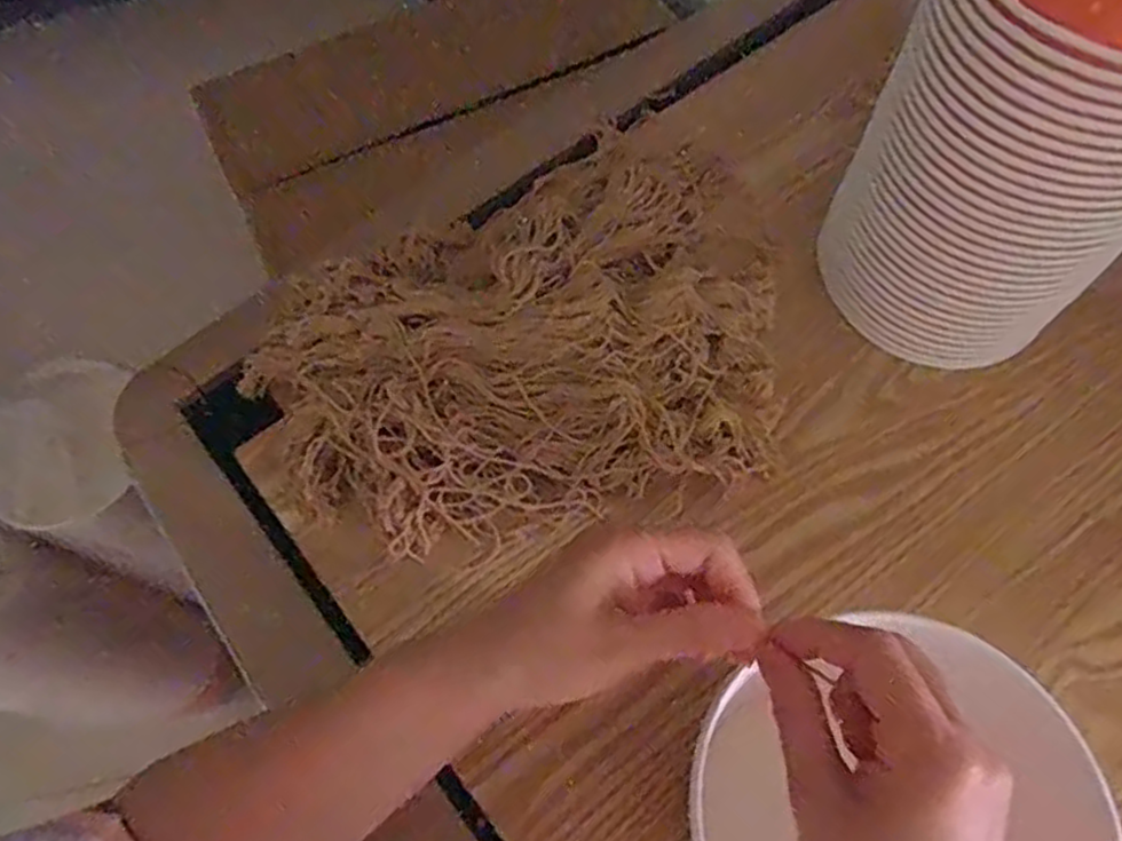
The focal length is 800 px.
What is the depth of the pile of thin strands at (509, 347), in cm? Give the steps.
Edges: (287, 485), (766, 261)
Actual span ≈ 33.6 cm
Apparent span = sqrt((766 - 287)^2 + (485 - 261)^2) = 529 px
Depth = focal length * actual span / apparent span = 800 * 33.6 / 529 = 50.8 cm
